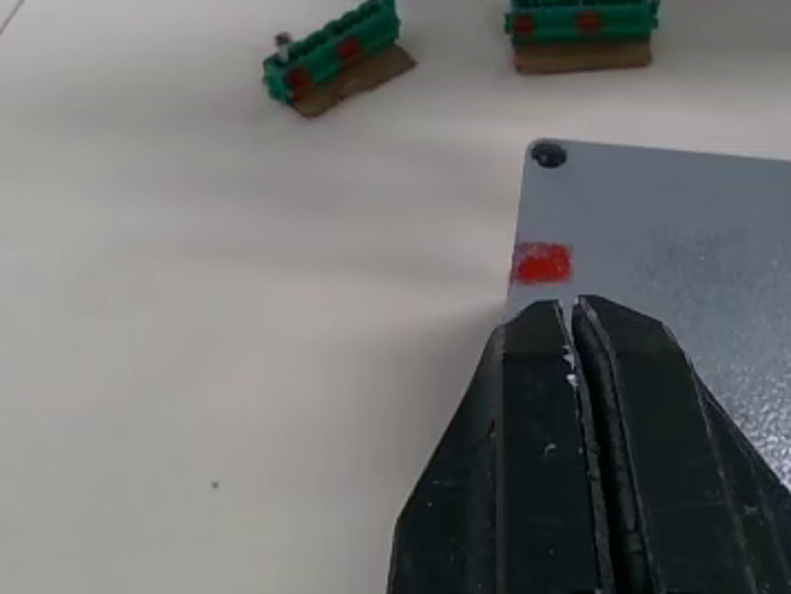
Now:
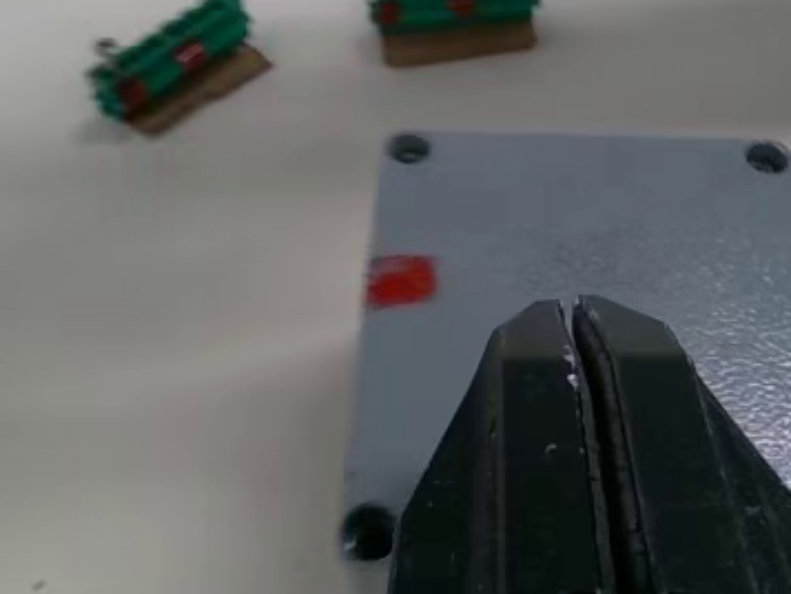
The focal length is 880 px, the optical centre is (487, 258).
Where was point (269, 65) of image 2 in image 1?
[414, 63]
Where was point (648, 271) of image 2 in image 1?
[752, 265]
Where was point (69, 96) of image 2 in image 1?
[241, 80]
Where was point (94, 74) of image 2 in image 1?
[268, 62]
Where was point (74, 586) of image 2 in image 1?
[250, 486]
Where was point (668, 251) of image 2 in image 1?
[770, 250]
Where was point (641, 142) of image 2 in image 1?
[752, 157]
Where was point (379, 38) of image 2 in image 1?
[511, 46]
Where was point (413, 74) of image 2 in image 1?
[540, 81]
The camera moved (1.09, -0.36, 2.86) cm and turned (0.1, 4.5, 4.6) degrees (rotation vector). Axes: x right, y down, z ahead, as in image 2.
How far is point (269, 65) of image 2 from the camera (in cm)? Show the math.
In image 1: (414, 63)
Lens distortion: small
Without the rotation = (414, 63) rotated by (-0.1, -4.5, -4.6) degrees = (328, 72)
Parallax in x = 328 - 269 = 59 px
Pixels from centre = 328 - 487 = -159 px
Depth = (focal length * move right - pixels from centre * move ahead) / parallax = (880 * 1.09 - (-159) * 2.86) / 59 = (959.2 - (-454.74)) / 59 = 1413.94 / 59 = 24.0 cm
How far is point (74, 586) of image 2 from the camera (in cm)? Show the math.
In image 1: (250, 486)
Lens distortion: small
Without the rotation = (250, 486) rotated by (-0.1, -4.5, -4.6) degrees = (194, 515)
Parallax in x = 194 - 74 = 120 px
Pixels from centre = 194 - 487 = -293 px
Depth = (focal length * move right - pixels from centre * move ahead) / parallax = (880 * 1.09 - (-293) * 2.86) / 120 = (959.2 - (-837.98)) / 120 = 1797.18 / 120 = 15.0 cm
